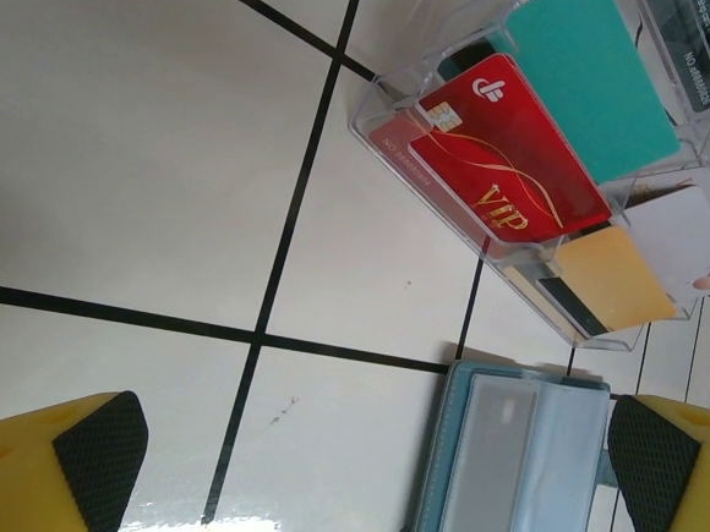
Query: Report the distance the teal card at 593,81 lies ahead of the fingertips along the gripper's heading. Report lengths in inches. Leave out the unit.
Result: 3.9
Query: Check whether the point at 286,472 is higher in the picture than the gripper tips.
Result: no
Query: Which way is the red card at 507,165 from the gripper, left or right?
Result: right
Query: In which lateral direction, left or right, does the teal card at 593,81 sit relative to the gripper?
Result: right
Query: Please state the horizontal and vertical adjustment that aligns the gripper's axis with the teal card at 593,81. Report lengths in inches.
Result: right: 2.9, then up: 1.9
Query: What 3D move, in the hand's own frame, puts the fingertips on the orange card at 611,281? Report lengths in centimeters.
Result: right: 11.2, then down: 4.6, then forward: 12.6
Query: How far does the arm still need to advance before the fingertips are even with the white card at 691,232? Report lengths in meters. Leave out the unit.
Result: 0.123
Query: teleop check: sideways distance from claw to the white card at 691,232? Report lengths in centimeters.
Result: right: 13.9
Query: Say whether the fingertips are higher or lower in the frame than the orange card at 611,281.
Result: lower
